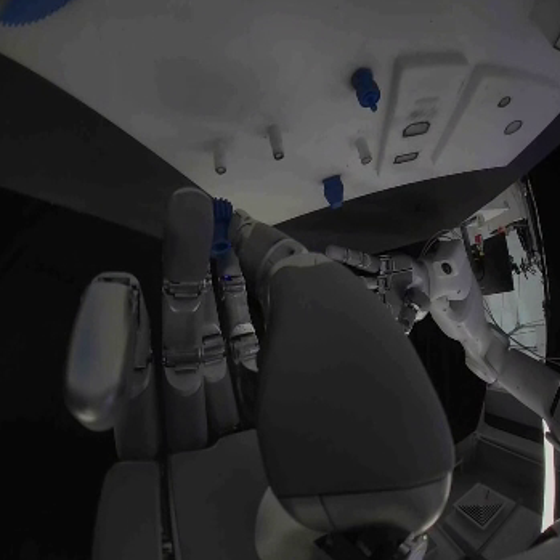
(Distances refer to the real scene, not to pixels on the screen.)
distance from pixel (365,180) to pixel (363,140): 6.8 centimetres
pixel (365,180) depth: 22.4 centimetres
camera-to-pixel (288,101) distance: 12.0 centimetres
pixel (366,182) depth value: 22.9 centimetres
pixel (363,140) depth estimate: 16.1 centimetres
